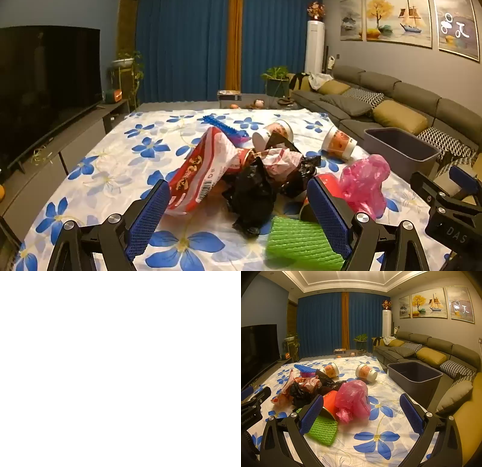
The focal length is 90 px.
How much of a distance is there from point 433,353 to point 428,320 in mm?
990

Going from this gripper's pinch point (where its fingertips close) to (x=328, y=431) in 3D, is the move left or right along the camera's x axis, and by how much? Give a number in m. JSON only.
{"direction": "left", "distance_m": 0.076}

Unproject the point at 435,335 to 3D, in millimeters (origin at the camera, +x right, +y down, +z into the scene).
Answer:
(1708, -775, 1517)

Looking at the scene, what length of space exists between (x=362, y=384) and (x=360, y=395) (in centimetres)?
2.5

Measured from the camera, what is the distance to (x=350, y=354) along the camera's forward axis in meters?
1.644

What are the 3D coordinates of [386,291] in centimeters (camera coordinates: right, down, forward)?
(92.0, -285.8, 241.1)

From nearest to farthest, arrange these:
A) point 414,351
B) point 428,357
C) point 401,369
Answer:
point 401,369 < point 428,357 < point 414,351

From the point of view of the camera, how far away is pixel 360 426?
211 mm

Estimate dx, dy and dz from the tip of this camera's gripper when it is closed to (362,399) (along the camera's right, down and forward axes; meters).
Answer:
(0.004, 0.037, 0.091)

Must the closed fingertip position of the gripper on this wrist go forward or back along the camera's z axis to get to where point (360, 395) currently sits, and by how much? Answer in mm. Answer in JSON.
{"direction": "forward", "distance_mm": 82}

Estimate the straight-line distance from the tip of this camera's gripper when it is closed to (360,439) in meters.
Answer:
0.134

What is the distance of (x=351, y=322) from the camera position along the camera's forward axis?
3070mm

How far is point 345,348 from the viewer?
3373 mm

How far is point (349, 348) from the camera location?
3412 millimetres

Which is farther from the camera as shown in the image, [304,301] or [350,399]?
[304,301]

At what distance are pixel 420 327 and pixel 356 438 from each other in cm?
271.8

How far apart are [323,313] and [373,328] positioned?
196.0 cm

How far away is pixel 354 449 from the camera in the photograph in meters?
0.147

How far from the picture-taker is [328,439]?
0.153 meters

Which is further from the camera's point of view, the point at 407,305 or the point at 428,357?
the point at 407,305

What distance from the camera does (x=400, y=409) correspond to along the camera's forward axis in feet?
0.843

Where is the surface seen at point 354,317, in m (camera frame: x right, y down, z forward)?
(-0.239, -1.887, 3.014)

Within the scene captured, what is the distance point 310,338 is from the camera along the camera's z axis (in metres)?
2.911

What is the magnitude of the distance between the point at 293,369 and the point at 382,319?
3.459 meters

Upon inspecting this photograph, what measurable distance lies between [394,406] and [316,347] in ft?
11.346

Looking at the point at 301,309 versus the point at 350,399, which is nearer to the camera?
the point at 350,399

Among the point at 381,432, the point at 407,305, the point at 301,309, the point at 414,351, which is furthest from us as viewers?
the point at 301,309
